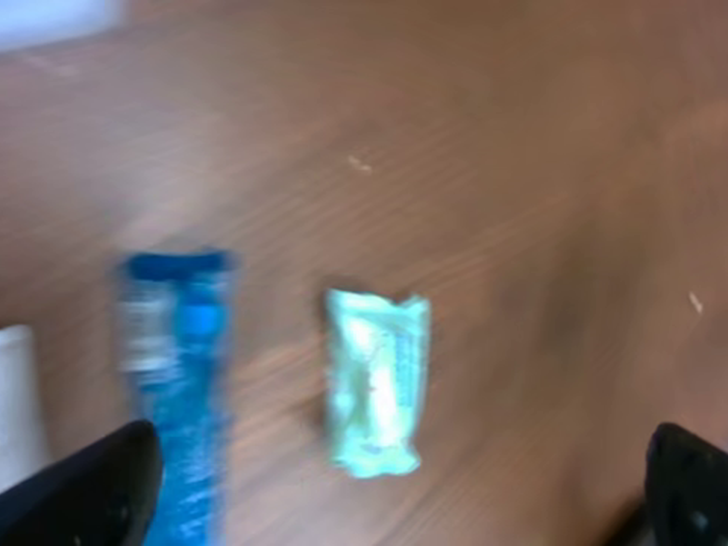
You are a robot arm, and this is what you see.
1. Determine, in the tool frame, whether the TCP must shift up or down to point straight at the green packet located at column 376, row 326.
It's down.
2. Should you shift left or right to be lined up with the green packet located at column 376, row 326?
Left, no doubt.
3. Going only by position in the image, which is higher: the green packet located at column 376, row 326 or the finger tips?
In the image, the green packet located at column 376, row 326 appears higher than the finger tips.
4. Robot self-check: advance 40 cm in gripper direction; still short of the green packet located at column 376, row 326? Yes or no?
no
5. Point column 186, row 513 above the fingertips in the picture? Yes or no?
No.
